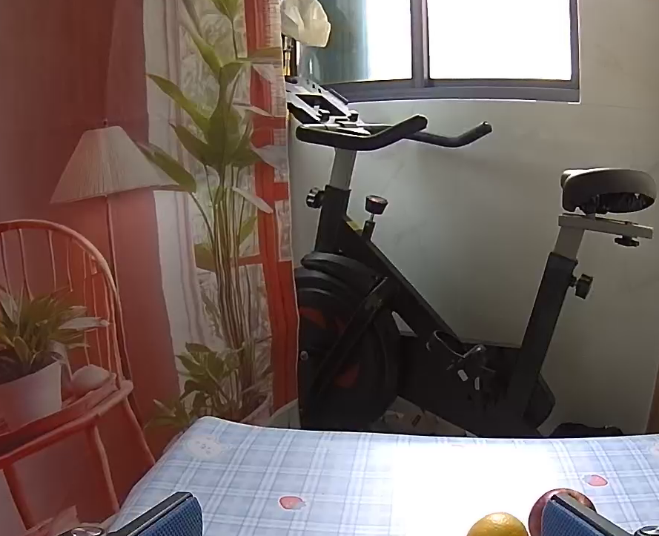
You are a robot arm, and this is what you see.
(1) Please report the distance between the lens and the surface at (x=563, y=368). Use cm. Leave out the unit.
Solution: 145.2
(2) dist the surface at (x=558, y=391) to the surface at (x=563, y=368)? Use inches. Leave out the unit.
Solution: 2.7
